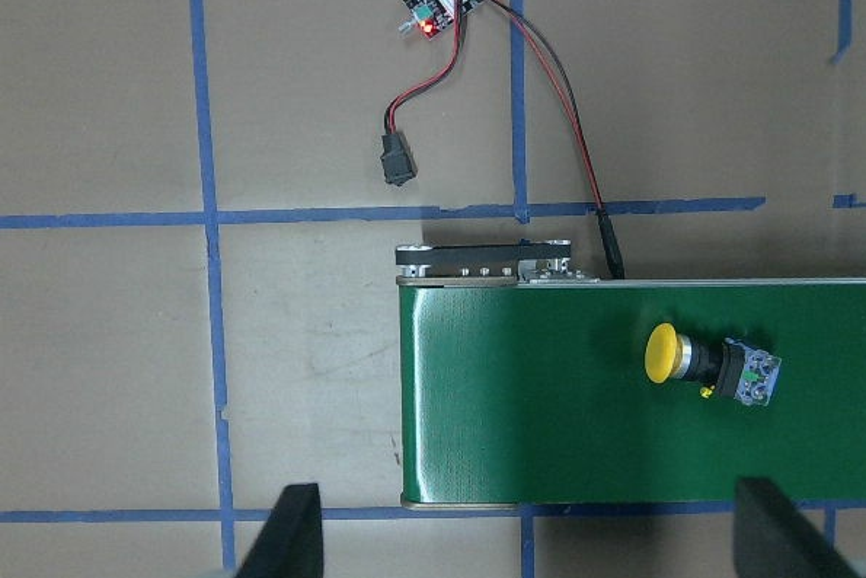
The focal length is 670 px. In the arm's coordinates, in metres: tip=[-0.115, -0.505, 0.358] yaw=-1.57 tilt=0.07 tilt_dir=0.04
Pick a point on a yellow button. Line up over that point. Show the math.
Yellow button: pixel (664, 353)
Going straight down, the gripper lands at: (493, 320)
Error right in the image ≈ 0.109 m
Error up in the image ≈ -0.021 m
Image right, in the arm's axes = (cos(yaw), sin(yaw)) = (cos(-1.57), sin(-1.57)) = (0.001, -1.000)
Image up, in the arm's axes = (-sin(yaw), cos(yaw)) = (1.000, 0.001)
Move = error right × image right + error up × image up = 0.109 × (0.001, -1.000) + (-0.021) × (1.000, 0.001) = (-0.021, -0.109) m
Target = tip + move = (-0.115, -0.505) + (-0.021, -0.109) = (-0.136, -0.614) m
Distance to move = √((-0.021)² + (-0.109)²) = 0.111 m
Lined up before the move (within 0.02 m)? 0.111 ≥ 0.02, so no
